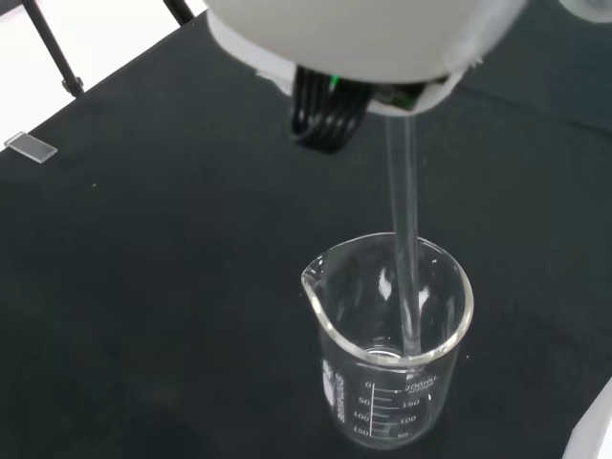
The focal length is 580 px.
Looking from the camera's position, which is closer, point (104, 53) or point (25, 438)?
point (25, 438)

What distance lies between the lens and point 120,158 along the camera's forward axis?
0.46 m

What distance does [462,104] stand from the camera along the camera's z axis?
480 mm

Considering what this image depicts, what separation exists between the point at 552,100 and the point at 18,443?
44.4 centimetres

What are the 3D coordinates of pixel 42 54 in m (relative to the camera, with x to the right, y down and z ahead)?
(-0.798, -0.527, 1.769)

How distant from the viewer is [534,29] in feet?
1.80

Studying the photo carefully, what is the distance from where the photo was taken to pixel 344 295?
0.906 feet

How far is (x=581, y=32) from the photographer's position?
1.774 feet

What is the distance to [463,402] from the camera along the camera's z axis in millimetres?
312

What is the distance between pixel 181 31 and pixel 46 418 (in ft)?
1.30

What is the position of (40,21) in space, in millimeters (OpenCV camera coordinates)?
(-426, -333, 938)

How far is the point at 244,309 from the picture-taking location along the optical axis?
0.36 meters

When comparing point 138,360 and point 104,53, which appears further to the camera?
point 104,53

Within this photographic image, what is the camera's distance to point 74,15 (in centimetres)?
191.6

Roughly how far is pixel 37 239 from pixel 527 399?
0.33m

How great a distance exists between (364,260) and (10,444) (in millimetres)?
212

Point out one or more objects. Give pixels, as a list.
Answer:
- thin glass rod (404, 229)
- clear glass beaker (392, 343)

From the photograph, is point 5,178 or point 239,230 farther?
point 5,178
